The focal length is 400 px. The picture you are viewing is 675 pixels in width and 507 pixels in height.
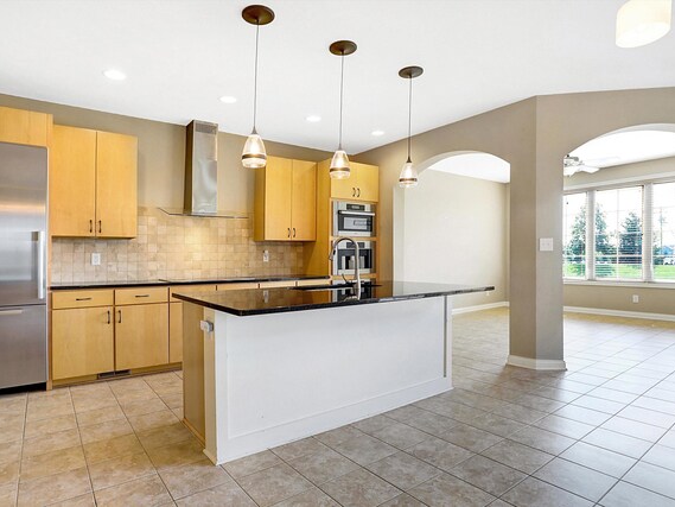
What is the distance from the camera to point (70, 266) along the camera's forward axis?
3911 millimetres

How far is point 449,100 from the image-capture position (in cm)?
402

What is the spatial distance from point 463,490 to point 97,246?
395 centimetres

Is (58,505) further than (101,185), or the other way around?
(101,185)

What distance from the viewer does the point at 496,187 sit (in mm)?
8807

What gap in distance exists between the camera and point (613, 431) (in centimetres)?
266

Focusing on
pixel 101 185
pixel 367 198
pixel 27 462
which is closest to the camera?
pixel 27 462

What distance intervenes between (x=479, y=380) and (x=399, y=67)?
2832 millimetres

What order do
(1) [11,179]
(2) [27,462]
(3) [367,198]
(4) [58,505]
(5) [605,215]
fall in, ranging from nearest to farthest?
(4) [58,505]
(2) [27,462]
(1) [11,179]
(3) [367,198]
(5) [605,215]

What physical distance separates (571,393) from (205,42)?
395 centimetres

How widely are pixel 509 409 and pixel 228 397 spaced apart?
2.08m

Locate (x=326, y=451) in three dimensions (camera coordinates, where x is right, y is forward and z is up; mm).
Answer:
(-66, 2325, -1159)

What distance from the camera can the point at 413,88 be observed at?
3.72 m

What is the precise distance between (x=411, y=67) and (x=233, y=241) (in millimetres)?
2902

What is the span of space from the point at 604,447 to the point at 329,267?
3.39 m

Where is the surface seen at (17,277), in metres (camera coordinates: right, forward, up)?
(-2.66, 3.20, -0.20)

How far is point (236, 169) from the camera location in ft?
16.4

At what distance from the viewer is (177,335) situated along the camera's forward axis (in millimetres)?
3967

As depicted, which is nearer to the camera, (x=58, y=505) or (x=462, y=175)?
(x=58, y=505)

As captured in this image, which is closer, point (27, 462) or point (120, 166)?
point (27, 462)

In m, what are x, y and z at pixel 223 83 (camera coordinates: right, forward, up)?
(-1.03, 3.54, 1.53)

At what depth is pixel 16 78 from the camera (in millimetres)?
3312

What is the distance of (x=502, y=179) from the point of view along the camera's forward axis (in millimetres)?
8622
